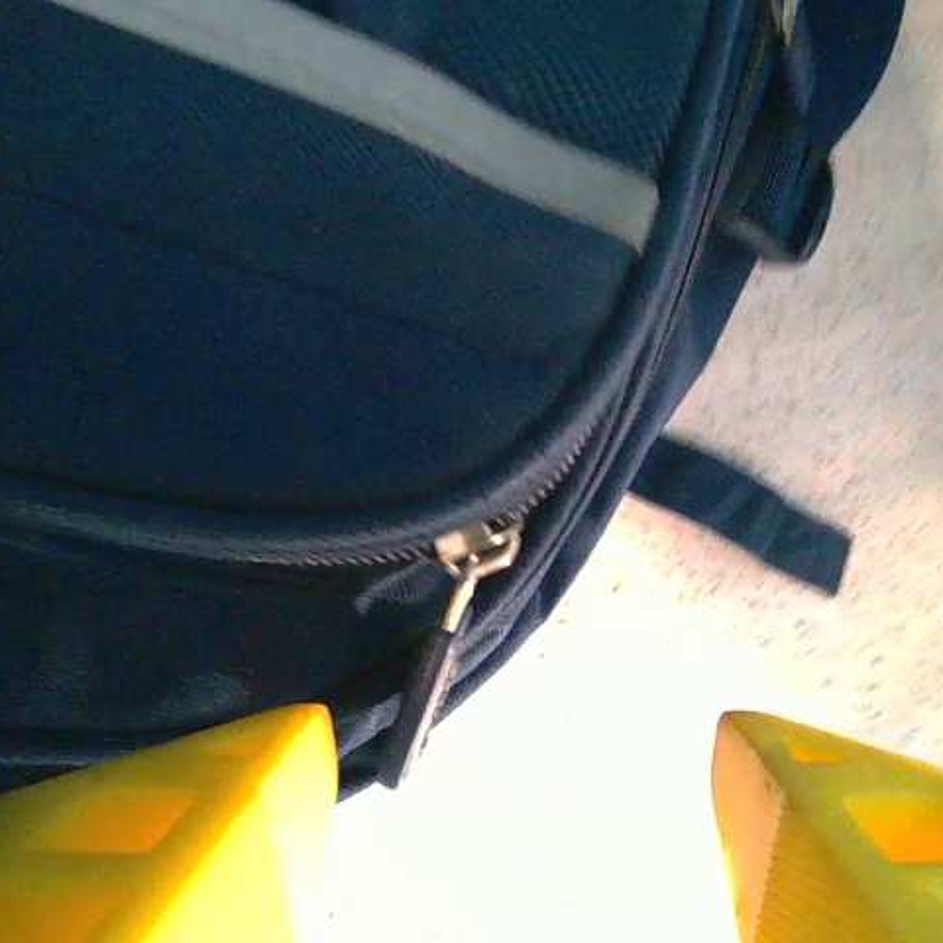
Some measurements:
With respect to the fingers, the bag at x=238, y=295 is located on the left.
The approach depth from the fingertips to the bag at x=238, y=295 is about two centimetres.
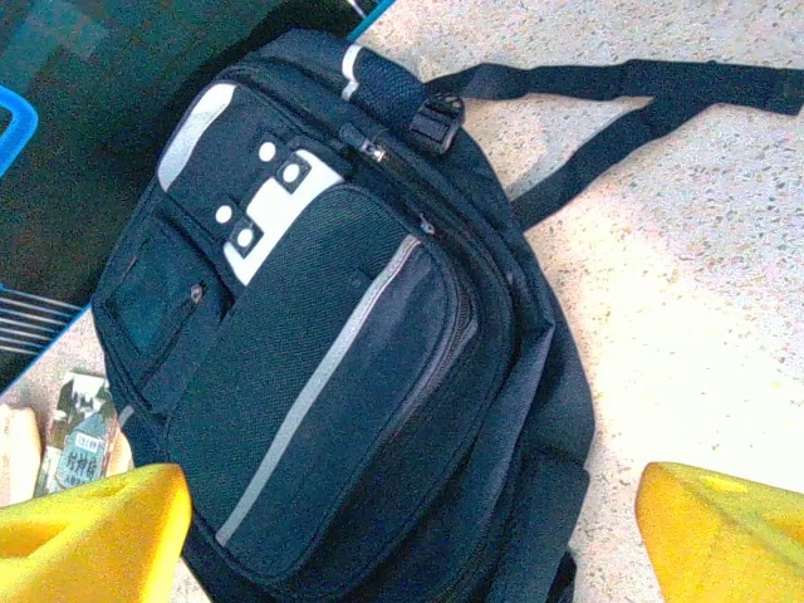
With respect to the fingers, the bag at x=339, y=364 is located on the left.
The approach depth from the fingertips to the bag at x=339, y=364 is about seventeen centimetres.
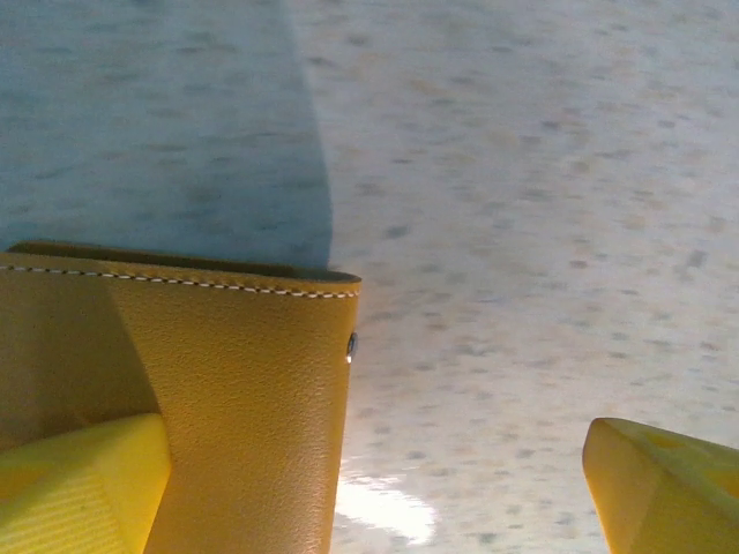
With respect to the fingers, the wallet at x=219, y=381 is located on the left.
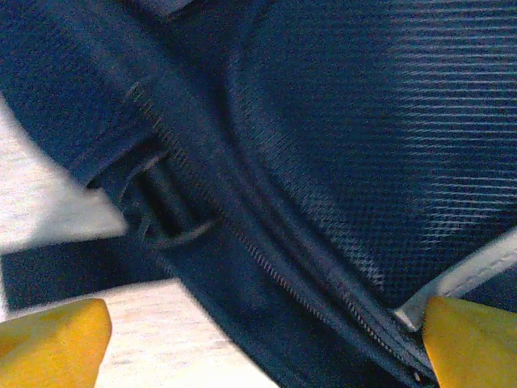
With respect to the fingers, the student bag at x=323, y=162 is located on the right.
